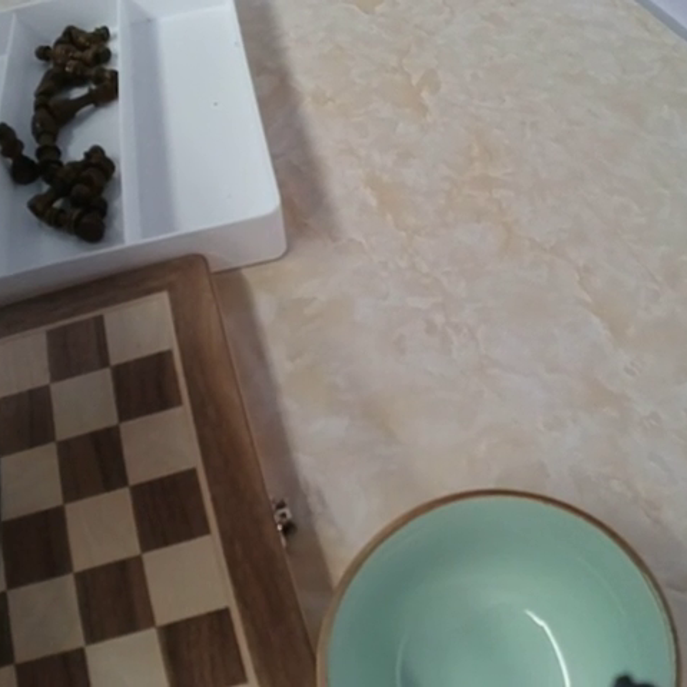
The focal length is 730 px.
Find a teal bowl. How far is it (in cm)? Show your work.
Location: (485, 587)
Endpoints: (338, 588), (657, 588)
Span in the image = 657 − 338 = 319 px
Actual span ≈ 10.9 cm
Depth = focal length × actual span ÷ span in the image = 730 × 10.9 ÷ 319 = 24.9 cm
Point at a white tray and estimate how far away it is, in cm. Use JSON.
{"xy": [193, 189], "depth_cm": 41.5}
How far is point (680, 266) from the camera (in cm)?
38.7
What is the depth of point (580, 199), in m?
0.413
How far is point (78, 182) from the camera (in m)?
0.404
